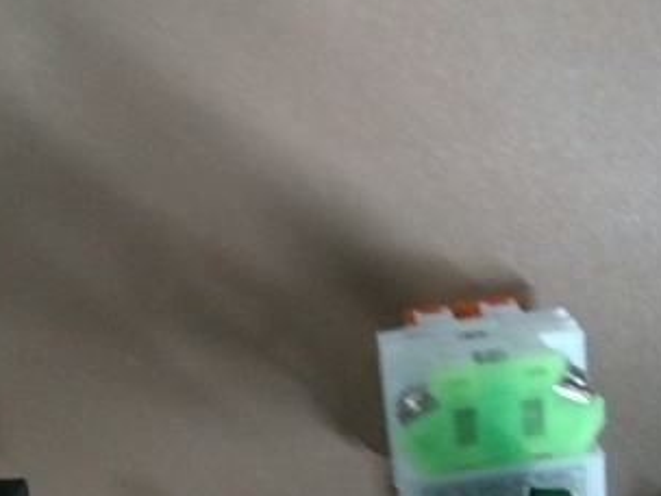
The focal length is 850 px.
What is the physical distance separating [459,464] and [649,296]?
0.056 metres

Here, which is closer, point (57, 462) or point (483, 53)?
point (483, 53)

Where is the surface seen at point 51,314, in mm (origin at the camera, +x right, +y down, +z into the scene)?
(-55, 13, 168)

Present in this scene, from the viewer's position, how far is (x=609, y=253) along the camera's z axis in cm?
16.9

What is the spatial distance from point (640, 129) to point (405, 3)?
5.2 cm

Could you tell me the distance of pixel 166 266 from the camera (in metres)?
0.166

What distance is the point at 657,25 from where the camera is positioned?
0.156m

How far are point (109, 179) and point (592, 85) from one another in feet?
0.306

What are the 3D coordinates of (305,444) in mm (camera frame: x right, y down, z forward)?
(-5, 41, 179)

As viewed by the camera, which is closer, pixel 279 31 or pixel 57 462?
pixel 279 31

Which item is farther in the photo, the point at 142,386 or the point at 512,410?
the point at 142,386

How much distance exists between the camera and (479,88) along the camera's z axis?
0.518 ft

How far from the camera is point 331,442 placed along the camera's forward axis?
179 mm

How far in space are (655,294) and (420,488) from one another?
0.064 meters

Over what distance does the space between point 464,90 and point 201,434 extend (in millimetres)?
88

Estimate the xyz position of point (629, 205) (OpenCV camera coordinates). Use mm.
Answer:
(59, -8, 166)

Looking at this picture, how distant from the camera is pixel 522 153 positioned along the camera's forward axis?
0.532ft

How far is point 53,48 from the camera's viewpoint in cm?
15.2

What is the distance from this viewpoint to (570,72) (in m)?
0.158

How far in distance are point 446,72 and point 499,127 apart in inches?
0.58

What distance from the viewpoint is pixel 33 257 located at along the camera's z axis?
0.164 meters
